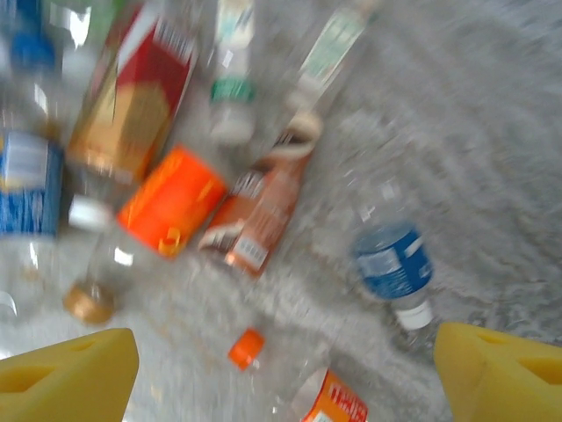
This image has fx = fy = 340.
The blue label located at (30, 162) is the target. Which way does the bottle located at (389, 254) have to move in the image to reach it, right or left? Left
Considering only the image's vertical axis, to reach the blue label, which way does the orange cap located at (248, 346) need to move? Up
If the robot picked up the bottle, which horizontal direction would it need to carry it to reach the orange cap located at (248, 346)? Left
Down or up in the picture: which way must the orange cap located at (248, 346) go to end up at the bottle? Up
